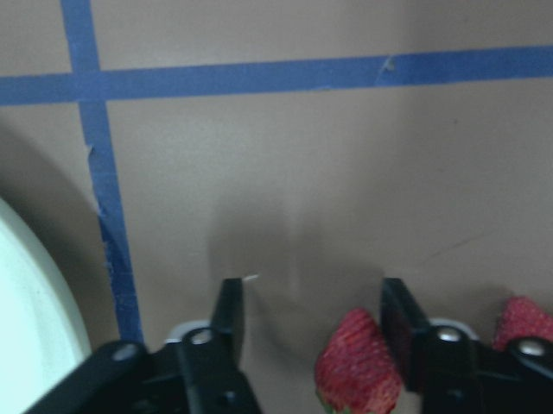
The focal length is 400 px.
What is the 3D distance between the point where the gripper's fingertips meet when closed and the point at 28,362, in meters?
0.116

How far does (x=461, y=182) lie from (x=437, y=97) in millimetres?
30

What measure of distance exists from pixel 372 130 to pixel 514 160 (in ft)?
0.162

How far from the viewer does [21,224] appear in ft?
0.425

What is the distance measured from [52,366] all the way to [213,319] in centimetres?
8.3

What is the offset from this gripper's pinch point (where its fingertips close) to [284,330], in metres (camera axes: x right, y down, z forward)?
(-0.011, 0.011, 0.000)

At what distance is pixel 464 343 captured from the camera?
10.7 centimetres

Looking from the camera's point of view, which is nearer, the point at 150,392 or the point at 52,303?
the point at 150,392

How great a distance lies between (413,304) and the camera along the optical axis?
0.423 ft

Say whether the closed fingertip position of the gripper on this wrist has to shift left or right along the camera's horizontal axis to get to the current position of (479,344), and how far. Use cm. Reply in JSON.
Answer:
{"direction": "right", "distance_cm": 4.1}

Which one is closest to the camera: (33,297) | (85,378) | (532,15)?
(85,378)

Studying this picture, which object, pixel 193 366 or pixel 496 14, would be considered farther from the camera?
pixel 496 14

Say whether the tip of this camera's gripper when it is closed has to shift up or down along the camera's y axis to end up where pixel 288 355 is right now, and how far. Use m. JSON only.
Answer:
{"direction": "down", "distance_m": 0.022}

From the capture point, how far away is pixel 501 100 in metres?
0.131

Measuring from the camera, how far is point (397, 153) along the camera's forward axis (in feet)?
0.452

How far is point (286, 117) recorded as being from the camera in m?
0.136

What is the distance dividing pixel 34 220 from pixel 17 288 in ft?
0.085

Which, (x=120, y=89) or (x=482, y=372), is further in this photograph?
(x=120, y=89)

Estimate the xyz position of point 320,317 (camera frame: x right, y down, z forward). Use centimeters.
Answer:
(1.4, 4.4, 15.7)

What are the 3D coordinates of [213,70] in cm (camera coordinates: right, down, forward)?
(-2.3, -4.5, 13.3)

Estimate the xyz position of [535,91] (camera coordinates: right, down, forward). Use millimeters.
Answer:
(81, -37, 130)

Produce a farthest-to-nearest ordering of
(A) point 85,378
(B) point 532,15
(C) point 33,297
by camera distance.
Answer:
(C) point 33,297 → (B) point 532,15 → (A) point 85,378

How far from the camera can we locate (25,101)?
0.454 ft

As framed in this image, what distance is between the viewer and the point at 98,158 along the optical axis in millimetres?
143

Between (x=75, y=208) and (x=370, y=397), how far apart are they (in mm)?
122

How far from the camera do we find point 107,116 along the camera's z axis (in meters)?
0.139

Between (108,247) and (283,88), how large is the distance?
0.087m
